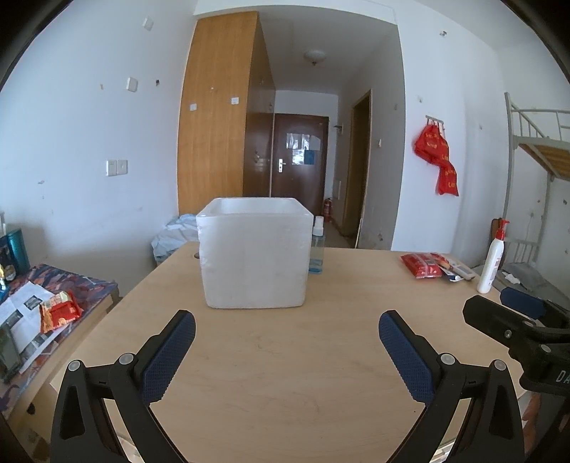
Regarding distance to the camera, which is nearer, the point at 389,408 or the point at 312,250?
the point at 389,408

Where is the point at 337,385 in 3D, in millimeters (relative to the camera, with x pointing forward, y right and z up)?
(218, 61, -162)

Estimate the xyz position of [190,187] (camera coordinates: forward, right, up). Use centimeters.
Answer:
(166.2, -80.0, 50.6)

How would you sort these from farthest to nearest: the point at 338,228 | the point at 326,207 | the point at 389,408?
the point at 326,207 > the point at 338,228 > the point at 389,408

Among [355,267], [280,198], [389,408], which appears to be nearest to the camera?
[389,408]

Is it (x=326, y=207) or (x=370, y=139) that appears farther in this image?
(x=326, y=207)

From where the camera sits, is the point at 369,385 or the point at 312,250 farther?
the point at 312,250

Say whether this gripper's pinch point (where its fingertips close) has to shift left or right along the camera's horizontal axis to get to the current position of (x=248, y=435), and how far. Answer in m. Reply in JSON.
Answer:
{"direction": "left", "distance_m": 0.036}

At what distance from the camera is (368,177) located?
2.252m

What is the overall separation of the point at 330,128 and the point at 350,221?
1945 mm

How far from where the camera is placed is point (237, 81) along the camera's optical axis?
134.6cm

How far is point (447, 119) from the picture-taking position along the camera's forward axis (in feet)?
4.214

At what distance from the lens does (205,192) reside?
5.517ft

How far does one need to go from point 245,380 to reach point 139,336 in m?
0.180

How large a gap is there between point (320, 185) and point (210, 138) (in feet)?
9.296

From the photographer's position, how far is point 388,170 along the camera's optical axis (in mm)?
1758

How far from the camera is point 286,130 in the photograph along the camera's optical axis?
12.072 ft

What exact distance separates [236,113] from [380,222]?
5.231 ft

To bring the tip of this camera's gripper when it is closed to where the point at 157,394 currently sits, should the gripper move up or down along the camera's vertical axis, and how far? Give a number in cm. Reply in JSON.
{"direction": "down", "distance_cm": 2.3}

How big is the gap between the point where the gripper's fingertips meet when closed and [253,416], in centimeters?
15.0

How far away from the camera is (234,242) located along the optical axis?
311 mm

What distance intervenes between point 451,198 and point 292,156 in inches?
117.35

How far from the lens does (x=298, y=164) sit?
3.904 meters

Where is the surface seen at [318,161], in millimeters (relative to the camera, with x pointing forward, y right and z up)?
(3876, 610, 1635)

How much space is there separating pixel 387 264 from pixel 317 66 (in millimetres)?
3124

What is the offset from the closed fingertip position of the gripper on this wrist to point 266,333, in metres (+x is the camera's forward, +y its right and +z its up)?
(0.173, -0.029, -0.091)

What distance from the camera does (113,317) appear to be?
0.926ft
